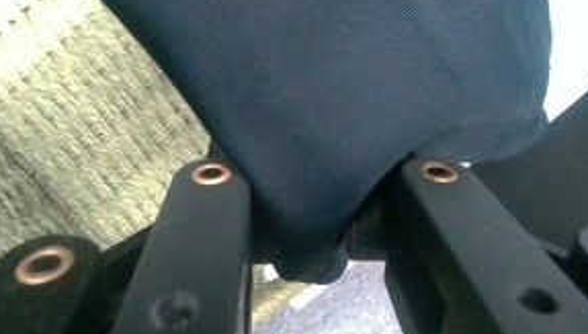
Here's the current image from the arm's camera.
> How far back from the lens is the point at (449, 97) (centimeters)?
9.5
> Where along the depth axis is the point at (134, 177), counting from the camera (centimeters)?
26.4
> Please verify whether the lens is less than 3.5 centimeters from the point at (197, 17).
No
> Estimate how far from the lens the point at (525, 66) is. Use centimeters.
10.4
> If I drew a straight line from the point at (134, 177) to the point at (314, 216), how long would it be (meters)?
0.199
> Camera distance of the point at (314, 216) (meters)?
0.092
